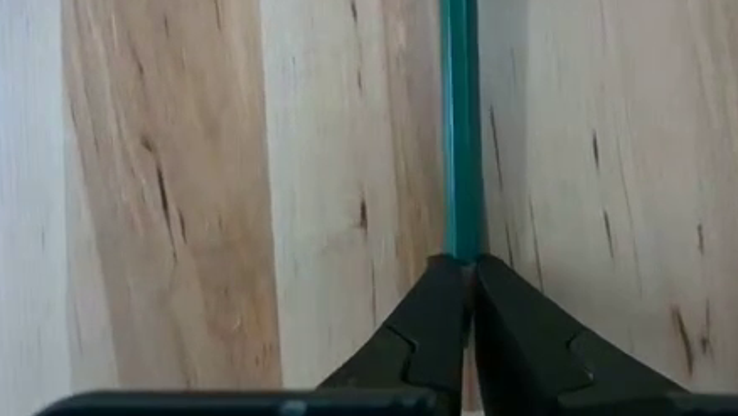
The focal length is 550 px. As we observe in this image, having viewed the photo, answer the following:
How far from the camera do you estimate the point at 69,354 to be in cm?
10.5

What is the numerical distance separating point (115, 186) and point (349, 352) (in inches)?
2.03

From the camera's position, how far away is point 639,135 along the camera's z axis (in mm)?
91

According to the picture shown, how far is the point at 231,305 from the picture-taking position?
10.0cm

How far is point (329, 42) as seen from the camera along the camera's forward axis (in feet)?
0.32

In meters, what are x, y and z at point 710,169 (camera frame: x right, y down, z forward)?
(0.060, -0.007, 0.090)

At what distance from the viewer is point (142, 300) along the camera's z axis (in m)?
0.10

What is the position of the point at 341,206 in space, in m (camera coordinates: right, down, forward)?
(-0.005, 0.000, 0.097)

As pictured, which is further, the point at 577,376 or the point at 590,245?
the point at 590,245

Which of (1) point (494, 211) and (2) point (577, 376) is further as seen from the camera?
(1) point (494, 211)

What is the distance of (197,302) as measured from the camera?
0.10m

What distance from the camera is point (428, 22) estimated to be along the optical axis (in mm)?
94

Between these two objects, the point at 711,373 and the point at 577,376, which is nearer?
the point at 577,376

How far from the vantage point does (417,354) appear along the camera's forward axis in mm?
67

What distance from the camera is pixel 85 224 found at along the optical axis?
0.10 m

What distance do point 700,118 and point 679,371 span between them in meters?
0.04

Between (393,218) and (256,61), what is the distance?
0.123ft

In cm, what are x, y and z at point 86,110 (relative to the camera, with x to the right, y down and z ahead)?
(-5.1, -1.8, 10.4)

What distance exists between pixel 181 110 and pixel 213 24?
1.7cm

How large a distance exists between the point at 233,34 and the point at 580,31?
2.46 inches
